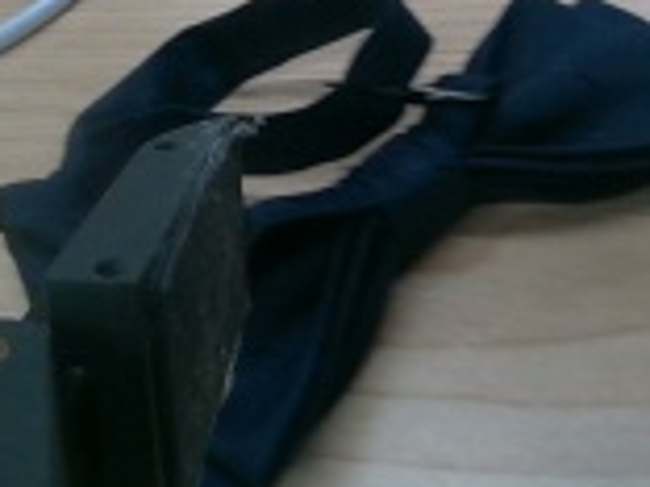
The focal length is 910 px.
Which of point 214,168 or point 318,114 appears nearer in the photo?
point 214,168

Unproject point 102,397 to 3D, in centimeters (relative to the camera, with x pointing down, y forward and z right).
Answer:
(1.2, 7.5, -1.7)

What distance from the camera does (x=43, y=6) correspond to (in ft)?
0.746

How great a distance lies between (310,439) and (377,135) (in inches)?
2.21

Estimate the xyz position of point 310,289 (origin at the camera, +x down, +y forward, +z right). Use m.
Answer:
(0.007, 0.144, -0.002)

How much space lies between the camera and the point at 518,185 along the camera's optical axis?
0.153m

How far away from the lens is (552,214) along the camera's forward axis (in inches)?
6.13

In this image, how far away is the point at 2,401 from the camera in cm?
6.6

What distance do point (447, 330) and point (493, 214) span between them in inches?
0.94

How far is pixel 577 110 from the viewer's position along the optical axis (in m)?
0.154

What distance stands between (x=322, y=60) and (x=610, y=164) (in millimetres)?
72

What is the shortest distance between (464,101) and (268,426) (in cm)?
6.3

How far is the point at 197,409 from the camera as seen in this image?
0.272 feet

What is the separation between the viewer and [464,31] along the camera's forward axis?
0.187 meters

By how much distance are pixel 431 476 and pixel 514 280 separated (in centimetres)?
3.5

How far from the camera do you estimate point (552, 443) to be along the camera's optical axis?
0.134 metres

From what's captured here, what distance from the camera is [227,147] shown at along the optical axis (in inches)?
3.81

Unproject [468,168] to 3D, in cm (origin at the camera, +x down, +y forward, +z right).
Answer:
(-1.3, 15.0, 2.4)
